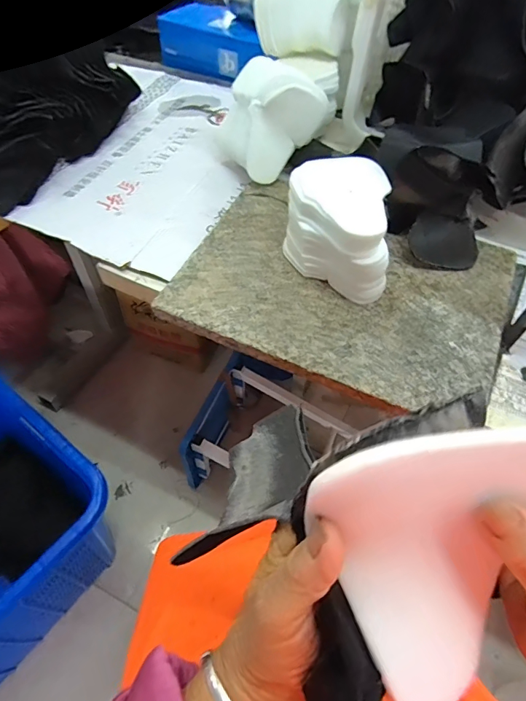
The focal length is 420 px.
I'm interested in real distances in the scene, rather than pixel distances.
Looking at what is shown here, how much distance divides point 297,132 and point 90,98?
33.9cm

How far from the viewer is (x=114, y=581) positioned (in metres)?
0.990

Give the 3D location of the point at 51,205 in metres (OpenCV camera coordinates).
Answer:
(-0.314, -0.215, 0.631)

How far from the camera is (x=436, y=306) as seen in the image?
0.520 meters

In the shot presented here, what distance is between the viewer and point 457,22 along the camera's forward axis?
1.799 feet

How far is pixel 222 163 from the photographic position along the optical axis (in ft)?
2.300

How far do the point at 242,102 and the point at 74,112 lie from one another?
256 mm

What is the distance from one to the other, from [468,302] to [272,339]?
249 mm

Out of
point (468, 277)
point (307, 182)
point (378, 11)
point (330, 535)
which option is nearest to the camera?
point (330, 535)

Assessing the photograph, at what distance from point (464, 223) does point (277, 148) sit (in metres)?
0.285

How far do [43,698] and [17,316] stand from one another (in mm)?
881

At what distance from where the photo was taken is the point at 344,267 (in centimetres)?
49.2

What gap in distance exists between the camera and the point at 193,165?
0.710 metres

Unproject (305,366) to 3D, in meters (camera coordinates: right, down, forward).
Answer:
(0.048, 0.018, 0.474)

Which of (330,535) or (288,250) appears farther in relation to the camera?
(288,250)

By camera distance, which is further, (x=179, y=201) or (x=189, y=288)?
(x=179, y=201)

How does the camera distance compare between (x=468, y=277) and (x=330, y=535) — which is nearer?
(x=330, y=535)

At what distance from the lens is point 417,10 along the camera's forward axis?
63.3cm

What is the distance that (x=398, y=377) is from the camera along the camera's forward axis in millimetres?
465

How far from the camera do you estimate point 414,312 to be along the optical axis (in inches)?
20.21

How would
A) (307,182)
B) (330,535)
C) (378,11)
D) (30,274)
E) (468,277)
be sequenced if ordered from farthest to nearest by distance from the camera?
(30,274) → (378,11) → (468,277) → (307,182) → (330,535)

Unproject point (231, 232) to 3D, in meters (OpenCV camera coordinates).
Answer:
(-0.044, -0.164, 0.588)

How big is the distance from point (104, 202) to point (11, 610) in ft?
2.090
